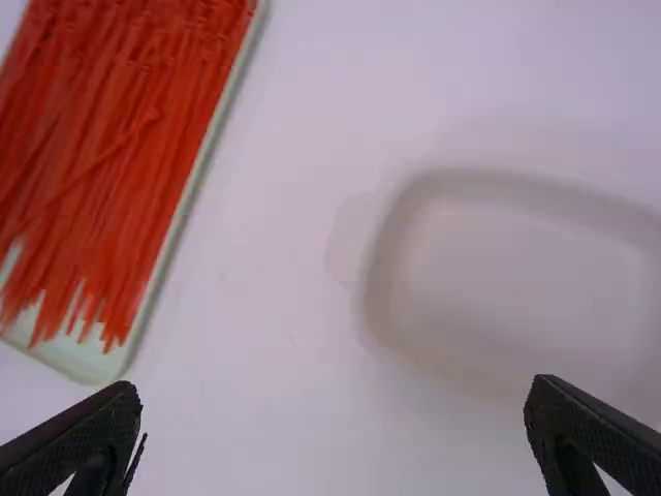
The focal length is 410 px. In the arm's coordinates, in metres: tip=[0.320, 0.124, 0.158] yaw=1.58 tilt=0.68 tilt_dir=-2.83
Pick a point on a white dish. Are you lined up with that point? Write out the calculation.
White dish: pixel (382, 288)
Where the gripper would land if lowered straight down: (403, 354)
Offset right in the image ≈ -0.013 m
Offset up in the image ≈ 0.046 m
Image right, in the arm's axes = (cos(yaw), sin(yaw)) = (cos(1.58), sin(1.58)) = (-0.009, 1.000)
Image up, in the arm's axes = (-sin(yaw), cos(yaw)) = (-1.000, -0.009)
Move = offset right * image right + offset up * image up = -0.013 * (-0.009, 1.000) + 0.046 * (-1.000, -0.009) = (-0.046, -0.013) m
Goal = tip + move = (0.320, 0.124) + (-0.046, -0.013) = (0.274, 0.111) m
Length of the move = sqrt((-0.046)^2 + (-0.013)^2) = 0.048 m
Lined up (within 0.02 m)? 0.048 >= 0.02, so no
